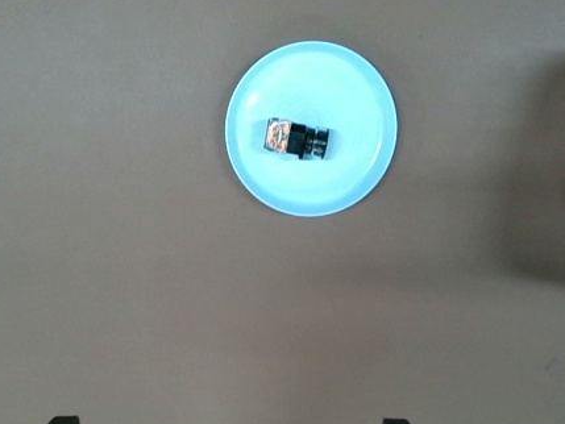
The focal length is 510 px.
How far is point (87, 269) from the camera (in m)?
0.627
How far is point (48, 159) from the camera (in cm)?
59.5
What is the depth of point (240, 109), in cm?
56.0
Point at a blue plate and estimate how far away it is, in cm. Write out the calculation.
Location: (314, 83)
Opposite edges: (311, 41), (311, 215)
Apparent size = 215 - 41 = 174 px
Actual size ~ 18.6 cm
Distance from the camera = focal length * actual size / apparent size = 510 * 18.6 / 174 = 54.5 cm
